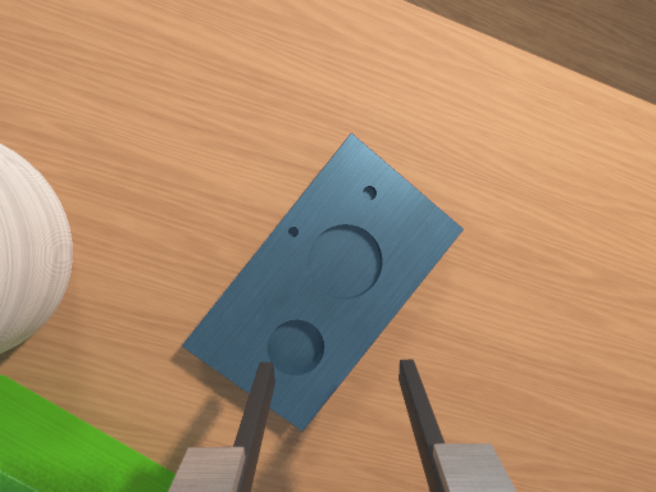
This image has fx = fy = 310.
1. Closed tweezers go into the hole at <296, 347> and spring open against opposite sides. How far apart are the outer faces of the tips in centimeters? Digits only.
3.1
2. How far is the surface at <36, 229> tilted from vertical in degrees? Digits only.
2
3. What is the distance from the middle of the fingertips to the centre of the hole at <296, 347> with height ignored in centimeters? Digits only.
1.9
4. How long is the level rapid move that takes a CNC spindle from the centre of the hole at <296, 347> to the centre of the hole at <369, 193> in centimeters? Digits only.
9.2
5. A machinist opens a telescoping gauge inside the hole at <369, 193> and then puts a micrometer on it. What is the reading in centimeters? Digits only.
0.8
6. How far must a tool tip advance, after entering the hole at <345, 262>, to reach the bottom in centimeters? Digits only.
0.5
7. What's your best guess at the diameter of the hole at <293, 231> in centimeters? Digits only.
0.6
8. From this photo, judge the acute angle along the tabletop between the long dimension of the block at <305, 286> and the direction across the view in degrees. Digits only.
51
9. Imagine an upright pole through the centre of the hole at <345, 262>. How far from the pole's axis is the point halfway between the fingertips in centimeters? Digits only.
4.2
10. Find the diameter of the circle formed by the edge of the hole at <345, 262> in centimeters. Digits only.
4.1
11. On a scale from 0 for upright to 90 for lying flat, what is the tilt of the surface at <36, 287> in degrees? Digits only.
2
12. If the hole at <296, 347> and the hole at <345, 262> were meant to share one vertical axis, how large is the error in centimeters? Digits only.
5.3
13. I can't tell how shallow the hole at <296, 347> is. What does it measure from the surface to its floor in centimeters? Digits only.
1.0
